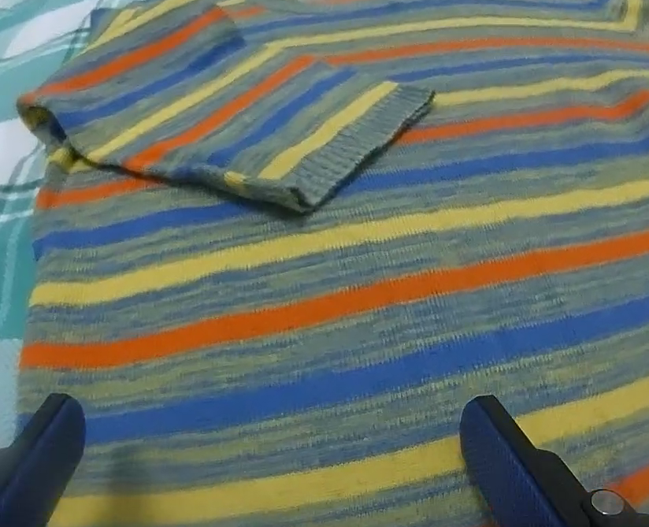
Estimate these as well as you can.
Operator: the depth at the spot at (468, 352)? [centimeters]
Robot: 13.1 centimeters
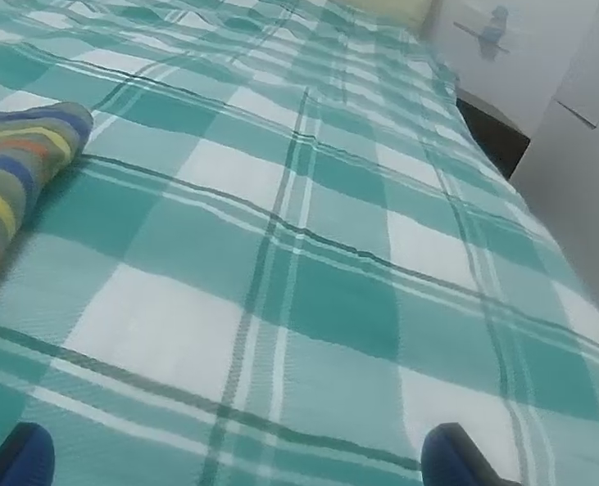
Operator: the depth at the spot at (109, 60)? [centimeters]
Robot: 48.0 centimeters
